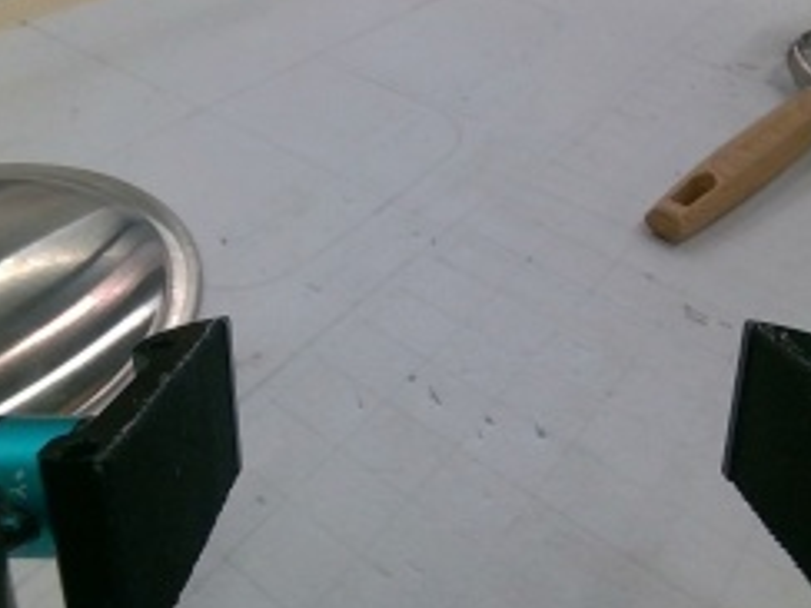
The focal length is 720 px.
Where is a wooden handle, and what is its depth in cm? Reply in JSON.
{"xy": [776, 137], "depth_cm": 28.1}
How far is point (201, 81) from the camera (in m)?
0.321
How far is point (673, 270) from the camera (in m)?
0.248
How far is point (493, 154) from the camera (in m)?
0.293
